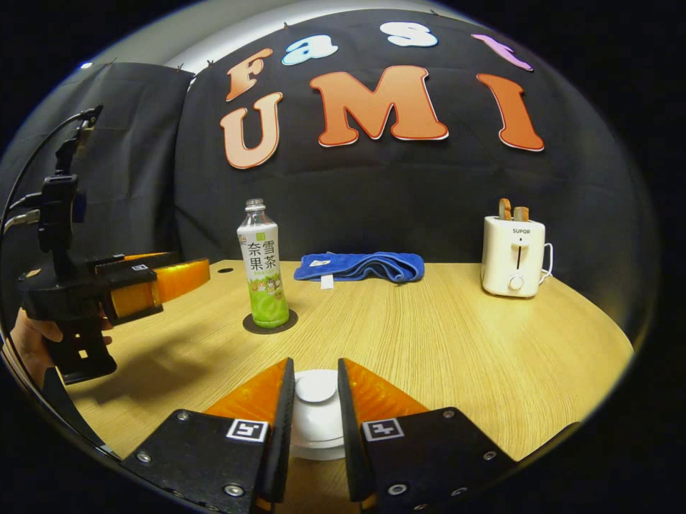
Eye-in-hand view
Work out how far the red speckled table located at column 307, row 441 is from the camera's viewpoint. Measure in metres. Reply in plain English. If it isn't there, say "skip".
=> skip
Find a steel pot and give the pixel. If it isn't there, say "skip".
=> skip
The surface at column 454, row 288 or the surface at column 449, row 237, which one's closer? Reply in plain English.
=> The surface at column 454, row 288 is closest.
How far does the camera sit from the wooden table located at column 461, row 343 in metres? Reply in plain English. If it isn't there, say "skip".
=> Its depth is about 0.242 m.
